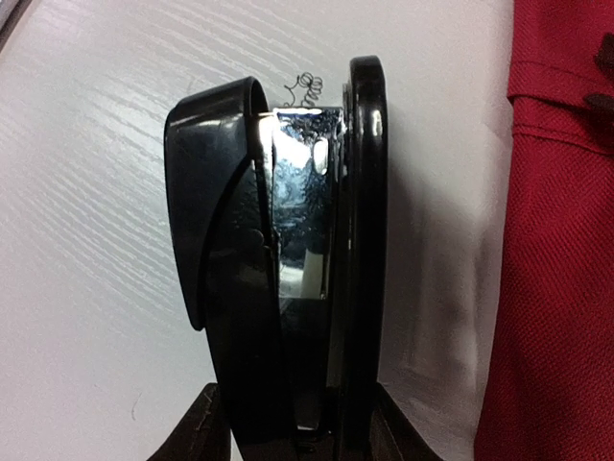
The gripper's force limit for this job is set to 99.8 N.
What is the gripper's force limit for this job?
The gripper's force limit is 99.8 N.
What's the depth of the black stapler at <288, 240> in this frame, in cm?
Around 6.7 cm.
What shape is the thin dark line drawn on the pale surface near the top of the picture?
A curly, looping squiggle
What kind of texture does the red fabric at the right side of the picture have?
The red fabric has a fine, diagonal ribbed weave.
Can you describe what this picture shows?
A black stapler with a shiny metal part is seen close up between dark gripper fingers, over a pale wood-grain surface with red fabric on the right.
